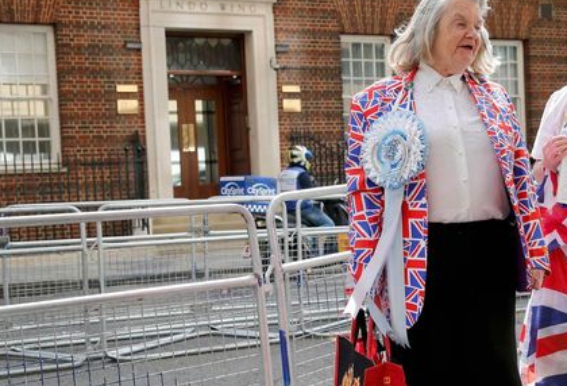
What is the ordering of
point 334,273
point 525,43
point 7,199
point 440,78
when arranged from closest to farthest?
1. point 440,78
2. point 334,273
3. point 7,199
4. point 525,43

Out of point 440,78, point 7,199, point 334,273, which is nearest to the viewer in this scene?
point 440,78

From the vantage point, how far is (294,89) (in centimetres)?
1960

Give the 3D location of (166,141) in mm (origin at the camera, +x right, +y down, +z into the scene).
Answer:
(-2055, -913, 18343)

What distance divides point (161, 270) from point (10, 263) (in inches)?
45.2

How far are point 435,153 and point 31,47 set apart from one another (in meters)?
14.6

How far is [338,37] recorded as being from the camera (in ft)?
65.9

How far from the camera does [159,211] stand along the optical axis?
4606mm

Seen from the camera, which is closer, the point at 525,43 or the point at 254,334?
the point at 254,334

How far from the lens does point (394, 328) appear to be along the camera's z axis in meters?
3.83

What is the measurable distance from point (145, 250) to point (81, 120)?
9862mm

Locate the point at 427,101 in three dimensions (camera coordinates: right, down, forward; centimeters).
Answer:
(56, -35, 399)

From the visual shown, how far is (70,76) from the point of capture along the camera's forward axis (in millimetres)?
17612

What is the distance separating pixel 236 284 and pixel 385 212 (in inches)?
40.1

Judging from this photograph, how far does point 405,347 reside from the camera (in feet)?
12.8

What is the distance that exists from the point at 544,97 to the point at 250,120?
7.16 m

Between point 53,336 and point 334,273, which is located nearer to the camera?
point 53,336

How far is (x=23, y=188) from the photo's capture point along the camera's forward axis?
1721 centimetres

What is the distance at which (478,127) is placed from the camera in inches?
157

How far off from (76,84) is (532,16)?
402 inches

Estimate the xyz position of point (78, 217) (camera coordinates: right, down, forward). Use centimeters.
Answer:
(-86, 11, 440)

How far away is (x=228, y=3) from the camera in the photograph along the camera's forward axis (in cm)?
1882

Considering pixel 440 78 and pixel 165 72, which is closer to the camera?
pixel 440 78
